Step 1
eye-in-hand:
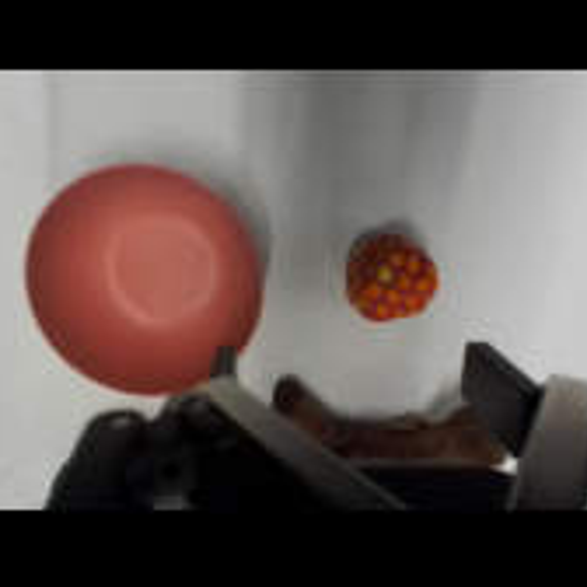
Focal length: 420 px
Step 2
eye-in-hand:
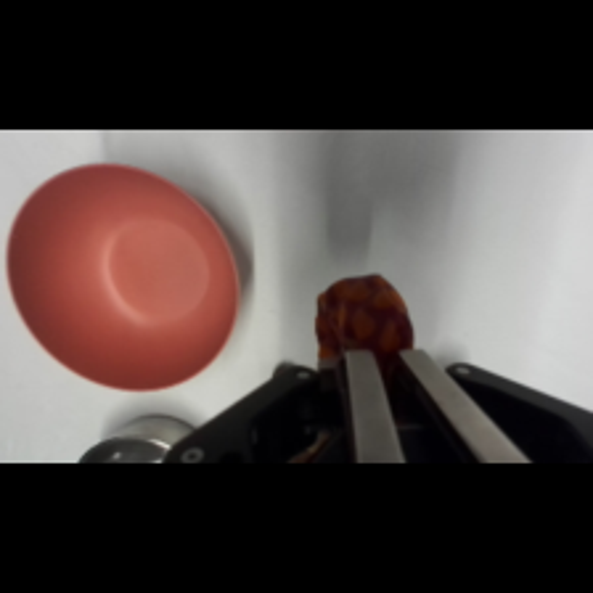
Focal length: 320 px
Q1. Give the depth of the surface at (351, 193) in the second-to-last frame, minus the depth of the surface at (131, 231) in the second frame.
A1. 0.065 metres.

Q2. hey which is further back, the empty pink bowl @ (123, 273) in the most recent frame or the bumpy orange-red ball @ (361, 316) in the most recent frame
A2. The empty pink bowl.

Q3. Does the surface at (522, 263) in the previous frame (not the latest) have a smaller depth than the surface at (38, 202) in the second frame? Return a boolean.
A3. False

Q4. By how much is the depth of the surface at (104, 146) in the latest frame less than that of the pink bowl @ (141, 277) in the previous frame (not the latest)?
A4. 0.087 metres.

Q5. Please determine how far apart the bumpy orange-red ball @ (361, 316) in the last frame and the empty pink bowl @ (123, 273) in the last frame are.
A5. 0.245 metres.

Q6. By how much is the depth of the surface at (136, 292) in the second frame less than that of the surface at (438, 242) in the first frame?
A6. 0.062 metres.

